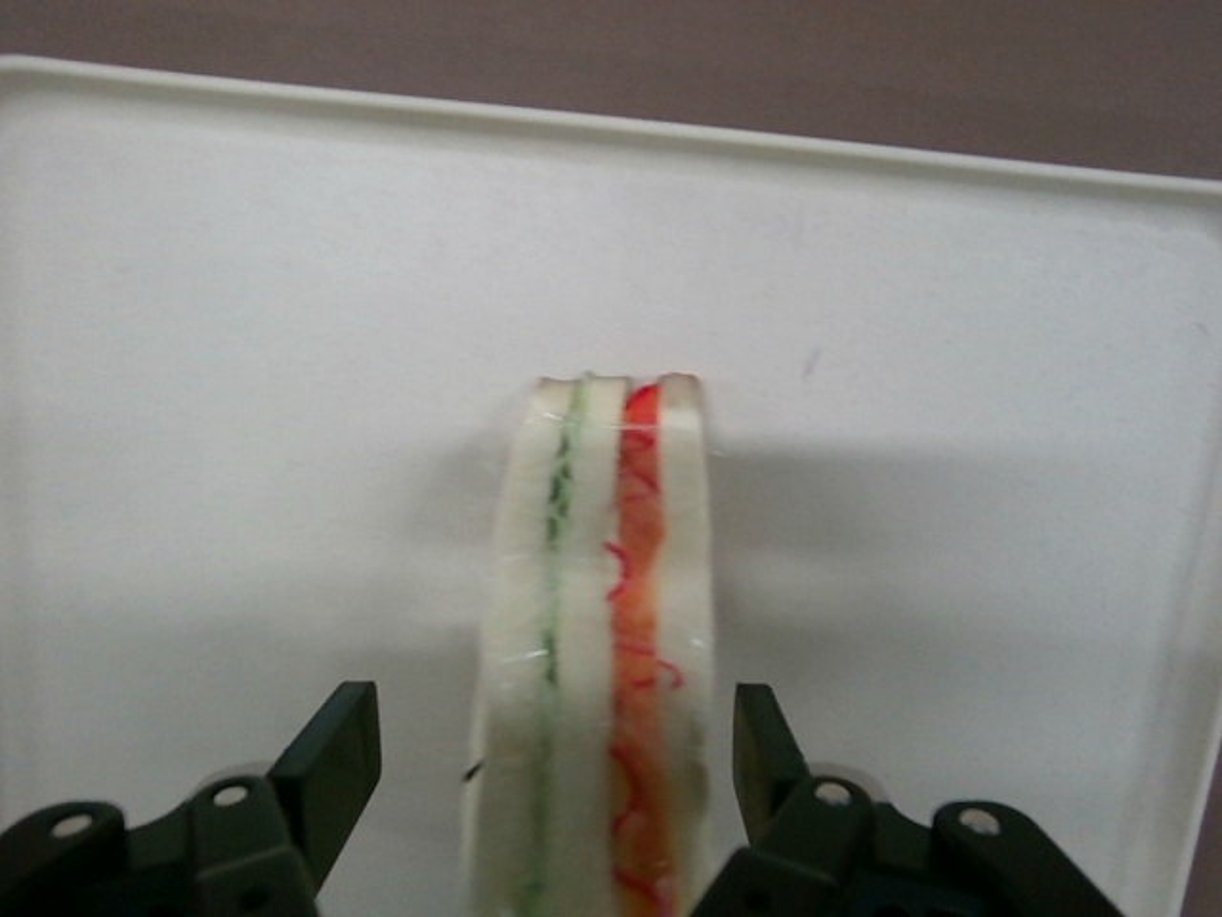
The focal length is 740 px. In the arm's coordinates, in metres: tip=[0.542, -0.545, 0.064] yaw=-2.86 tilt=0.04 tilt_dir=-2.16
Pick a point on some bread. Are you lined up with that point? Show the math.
Bread: at (602, 633)
Where the gripper would land: (561, 705)
Gap right in the picture ≈ 0.009 m
Gap up in the picture ≈ 0.018 m
Picture right, in the arm's axes = (cos(yaw), sin(yaw)) = (cos(-2.86), sin(-2.86)) = (-0.961, -0.278)
Picture up, in the arm's axes = (-sin(yaw), cos(yaw)) = (0.278, -0.961)
Move = gap right × picture right + gap up × picture up = 0.009 × (-0.961, -0.278) + 0.018 × (0.278, -0.961) = (-0.004, -0.020) m
New position = tip + move = (0.542, -0.545) + (-0.004, -0.020) = (0.538, -0.565) m
Length of the move = √((-0.004)² + (-0.020)²) = 0.02040 m
Lined up (within 0.02 m)? 0.02040 ≥ 0.02, so no
